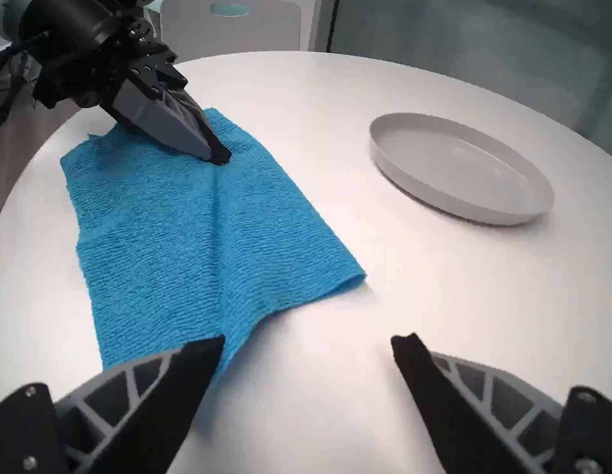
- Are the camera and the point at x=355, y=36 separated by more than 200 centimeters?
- No
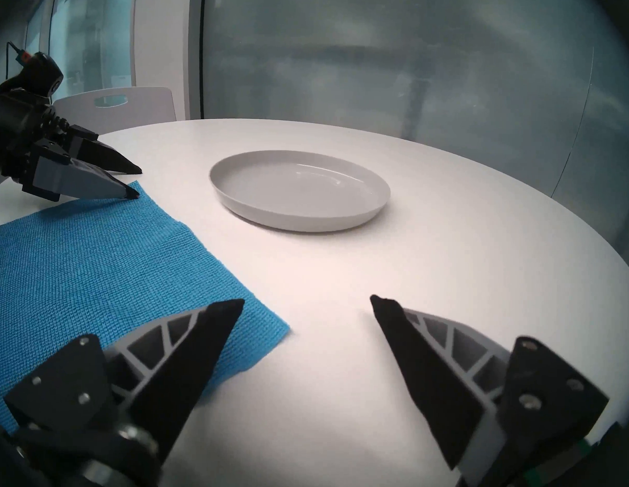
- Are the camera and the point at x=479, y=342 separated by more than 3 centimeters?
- Yes
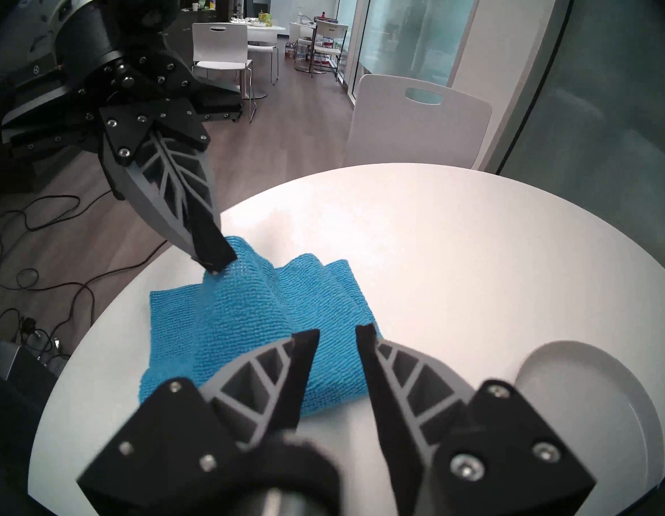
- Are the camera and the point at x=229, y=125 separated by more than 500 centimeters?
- No
